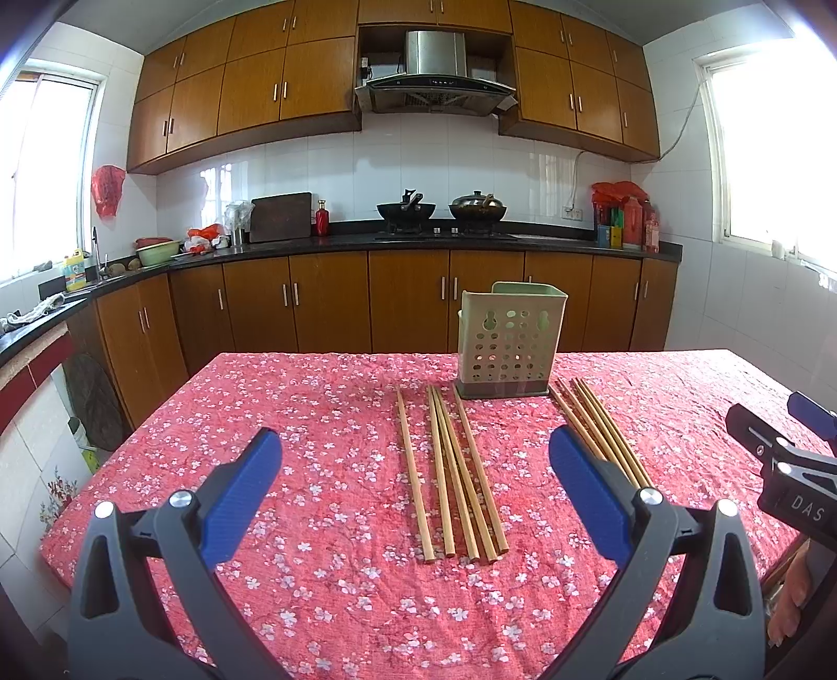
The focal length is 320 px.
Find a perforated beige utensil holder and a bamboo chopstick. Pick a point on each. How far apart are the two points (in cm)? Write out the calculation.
Perforated beige utensil holder: at (510, 327), depth ≈ 37.6 cm
Bamboo chopstick: at (434, 416), depth ≈ 36.7 cm
Gap across the image ≈ 13.9 cm
Depth gap = 37.6 - 36.7 = 0.9 cm
Distance = √(gap across the image² + depth gap²) = √(13.9² + 0.9²) = 13.9 cm
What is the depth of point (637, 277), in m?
1.519
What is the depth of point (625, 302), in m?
1.571
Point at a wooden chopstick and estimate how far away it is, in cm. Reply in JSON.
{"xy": [402, 414], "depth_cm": 37.2}
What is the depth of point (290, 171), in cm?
171.8
